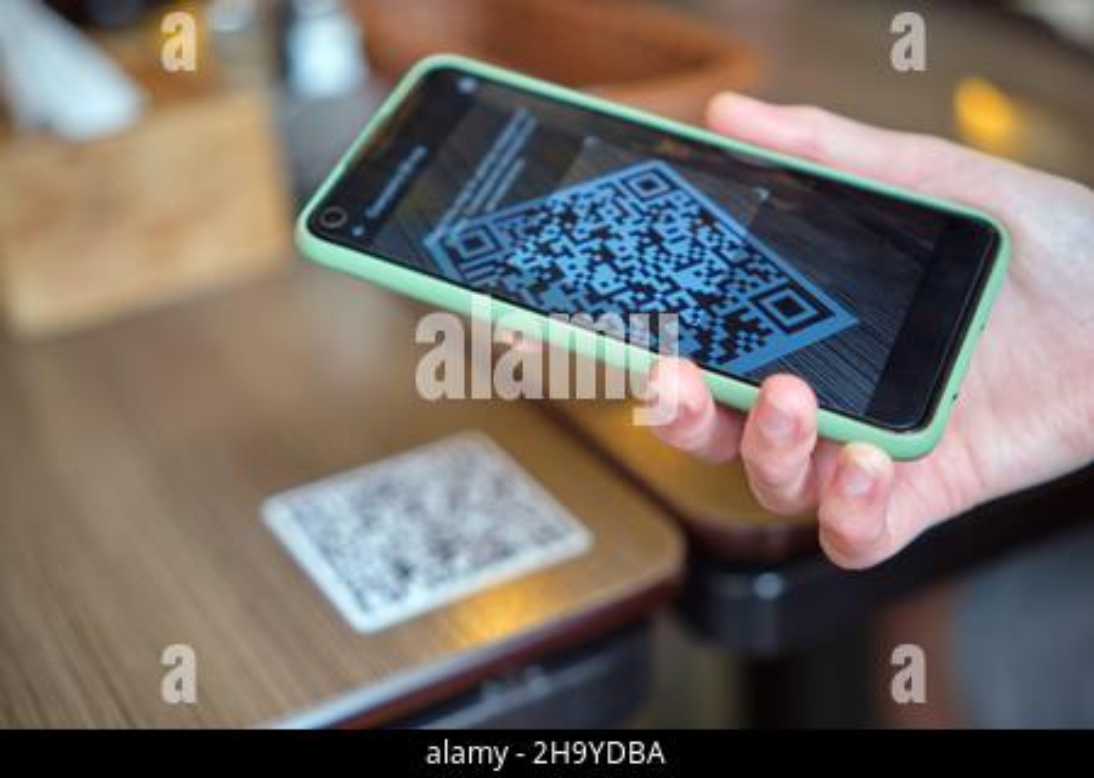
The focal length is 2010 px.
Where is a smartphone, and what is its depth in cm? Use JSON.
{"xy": [667, 246], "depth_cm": 46.4}
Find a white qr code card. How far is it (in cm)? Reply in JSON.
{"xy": [421, 528], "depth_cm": 50.6}
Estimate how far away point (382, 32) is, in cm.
63.2
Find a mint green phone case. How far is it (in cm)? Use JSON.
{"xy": [633, 351], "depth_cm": 43.9}
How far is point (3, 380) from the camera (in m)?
0.58
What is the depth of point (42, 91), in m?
0.60
